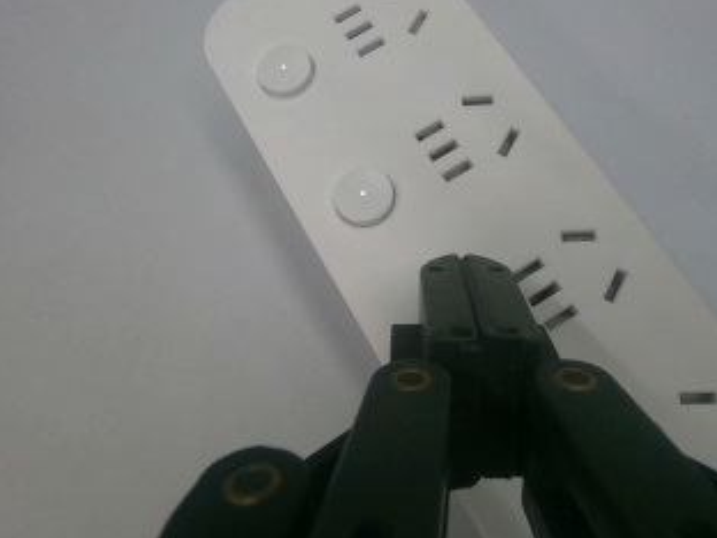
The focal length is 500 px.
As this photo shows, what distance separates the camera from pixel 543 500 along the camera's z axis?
67mm

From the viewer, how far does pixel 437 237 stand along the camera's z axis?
112 millimetres

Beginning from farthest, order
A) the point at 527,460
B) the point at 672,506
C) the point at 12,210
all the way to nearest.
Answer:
the point at 12,210 > the point at 527,460 > the point at 672,506

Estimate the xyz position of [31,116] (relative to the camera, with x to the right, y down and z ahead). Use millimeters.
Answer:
(-111, -52, 181)

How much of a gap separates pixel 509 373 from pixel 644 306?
49 mm

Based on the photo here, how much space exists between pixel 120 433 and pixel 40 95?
0.395ft

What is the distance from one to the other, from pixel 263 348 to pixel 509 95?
0.312ft

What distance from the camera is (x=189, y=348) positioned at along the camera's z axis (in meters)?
0.15

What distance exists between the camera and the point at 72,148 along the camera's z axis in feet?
0.57

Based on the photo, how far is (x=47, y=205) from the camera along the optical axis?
0.559 ft

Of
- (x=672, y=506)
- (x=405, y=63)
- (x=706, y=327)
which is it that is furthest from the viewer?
(x=405, y=63)

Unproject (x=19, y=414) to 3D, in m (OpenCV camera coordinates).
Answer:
(-0.098, 0.042, 0.153)

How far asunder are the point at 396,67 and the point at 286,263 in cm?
6.4

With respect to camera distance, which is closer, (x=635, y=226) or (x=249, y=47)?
(x=635, y=226)

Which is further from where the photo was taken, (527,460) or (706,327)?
(706,327)

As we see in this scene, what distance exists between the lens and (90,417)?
15.0 cm

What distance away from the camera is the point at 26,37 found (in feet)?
0.62

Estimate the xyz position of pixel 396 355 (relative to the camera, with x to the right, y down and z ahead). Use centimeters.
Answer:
(0.7, 1.5, 8.5)

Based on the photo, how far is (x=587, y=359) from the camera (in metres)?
0.10

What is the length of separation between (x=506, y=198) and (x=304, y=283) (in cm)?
6.5

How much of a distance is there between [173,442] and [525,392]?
109mm

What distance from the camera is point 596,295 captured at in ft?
0.34

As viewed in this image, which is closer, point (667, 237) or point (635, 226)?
point (635, 226)
